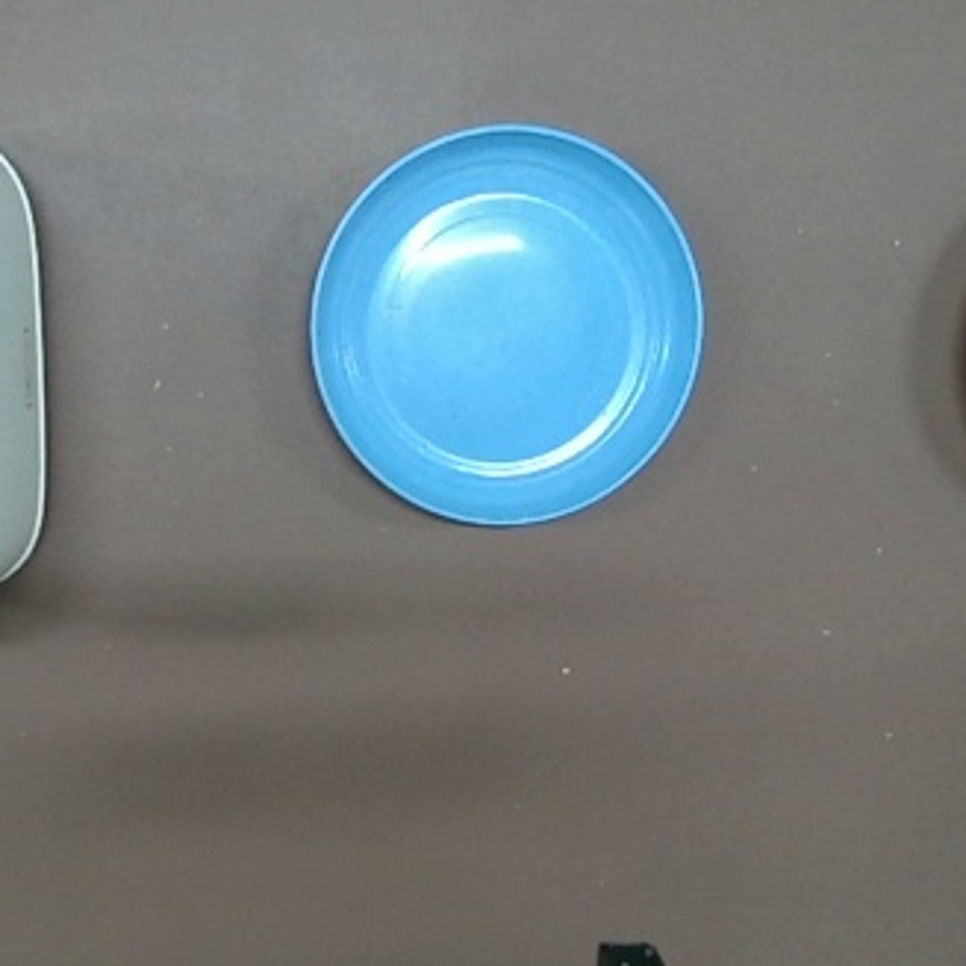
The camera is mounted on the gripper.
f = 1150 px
The round blue plate located at x=508, y=290 is roughly 8in across.
